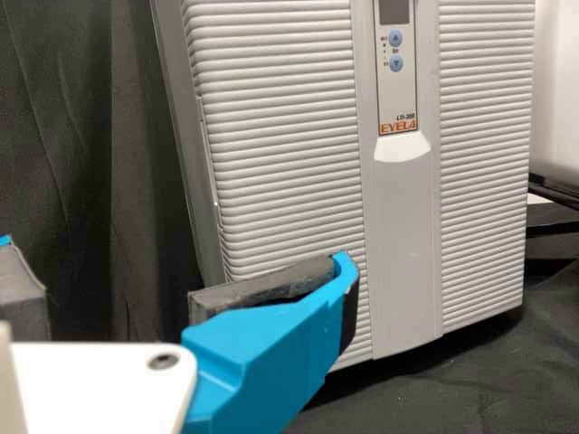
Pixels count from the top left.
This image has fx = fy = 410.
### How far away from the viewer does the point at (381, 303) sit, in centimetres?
37.3 centimetres

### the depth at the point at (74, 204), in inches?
18.7 inches

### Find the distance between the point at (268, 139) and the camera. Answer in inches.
12.2 inches

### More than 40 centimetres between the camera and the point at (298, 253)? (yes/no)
no

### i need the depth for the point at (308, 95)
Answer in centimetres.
31.2 centimetres

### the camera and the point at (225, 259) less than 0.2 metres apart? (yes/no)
no

